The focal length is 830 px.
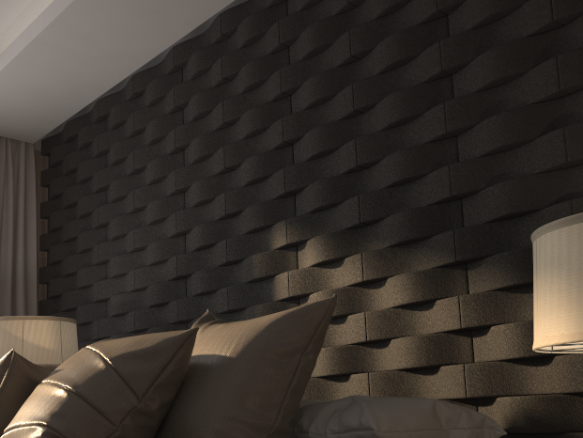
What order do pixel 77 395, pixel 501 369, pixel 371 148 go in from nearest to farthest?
pixel 77 395 < pixel 501 369 < pixel 371 148

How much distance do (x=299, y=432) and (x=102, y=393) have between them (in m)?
0.54

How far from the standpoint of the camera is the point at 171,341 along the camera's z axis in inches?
85.9

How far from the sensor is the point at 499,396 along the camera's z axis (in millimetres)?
2271

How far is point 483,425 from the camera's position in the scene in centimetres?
220

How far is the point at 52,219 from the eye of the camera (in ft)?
16.0

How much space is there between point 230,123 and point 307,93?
1.81ft

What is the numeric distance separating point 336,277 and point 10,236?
9.12 feet

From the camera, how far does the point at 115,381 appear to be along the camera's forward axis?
2147 millimetres

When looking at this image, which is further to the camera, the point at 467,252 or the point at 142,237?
the point at 142,237

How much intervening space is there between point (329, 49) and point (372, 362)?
3.80 ft

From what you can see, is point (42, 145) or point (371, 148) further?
point (42, 145)

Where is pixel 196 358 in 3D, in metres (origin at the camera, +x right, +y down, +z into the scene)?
(-0.26, 0.39, 2.28)

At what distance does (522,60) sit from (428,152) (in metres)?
0.41

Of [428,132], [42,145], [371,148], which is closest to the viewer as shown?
[428,132]

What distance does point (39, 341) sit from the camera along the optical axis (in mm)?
3561

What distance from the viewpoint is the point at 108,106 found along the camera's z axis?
14.7 feet

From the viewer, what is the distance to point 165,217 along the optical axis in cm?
386

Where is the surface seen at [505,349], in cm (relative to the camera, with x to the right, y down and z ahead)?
(59, 36, 226)

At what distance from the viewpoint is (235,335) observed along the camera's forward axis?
7.37ft

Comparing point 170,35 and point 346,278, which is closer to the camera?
point 346,278

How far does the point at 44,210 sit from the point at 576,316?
162 inches

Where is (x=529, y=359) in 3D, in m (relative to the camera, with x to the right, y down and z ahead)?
(0.65, 0.38, 2.23)
